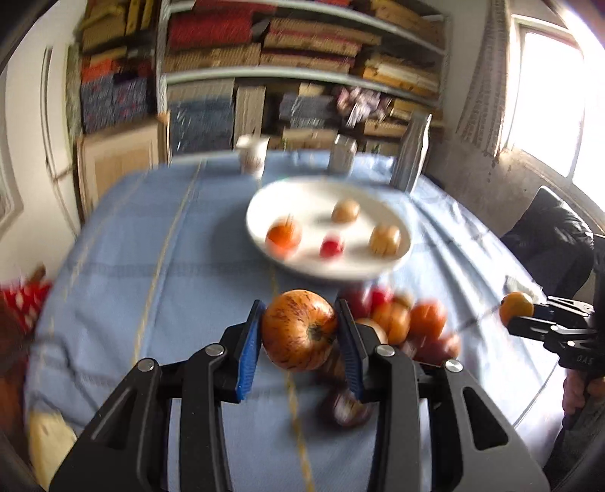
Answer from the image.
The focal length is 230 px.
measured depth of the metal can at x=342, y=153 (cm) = 53.8
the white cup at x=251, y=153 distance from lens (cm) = 48.2
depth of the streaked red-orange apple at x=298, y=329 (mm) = 92
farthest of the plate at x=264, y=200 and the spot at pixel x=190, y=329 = plate at x=264, y=200
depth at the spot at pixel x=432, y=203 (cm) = 51.0
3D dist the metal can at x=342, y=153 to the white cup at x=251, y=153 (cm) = 22.3
